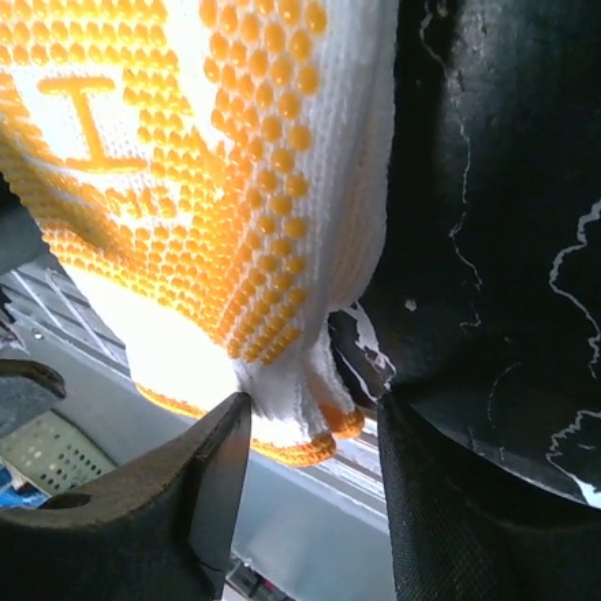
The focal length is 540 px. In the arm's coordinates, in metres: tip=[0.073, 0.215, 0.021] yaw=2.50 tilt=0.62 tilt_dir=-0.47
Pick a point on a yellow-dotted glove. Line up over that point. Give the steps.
Yellow-dotted glove: at (193, 146)
Going straight down, the gripper lands at: (314, 404)
Gap right in the picture ≈ -0.024 m
Gap up in the picture ≈ 0.076 m
Picture right, in the arm's axes = (cos(yaw), sin(yaw)) = (cos(2.50), sin(2.50)) = (-0.801, 0.598)
Picture up, in the arm's axes = (-sin(yaw), cos(yaw)) = (-0.598, -0.801)
Move = gap right * picture right + gap up * picture up = -0.024 * (-0.801, 0.598) + 0.076 * (-0.598, -0.801) = (-0.026, -0.075) m
New position = tip + move = (0.073, 0.215) + (-0.026, -0.075) = (0.047, 0.140) m
Length of the move = sqrt((-0.026)^2 + (-0.075)^2) = 0.079 m
Lined up already (within 0.02 m)? 0.079 >= 0.02, so no
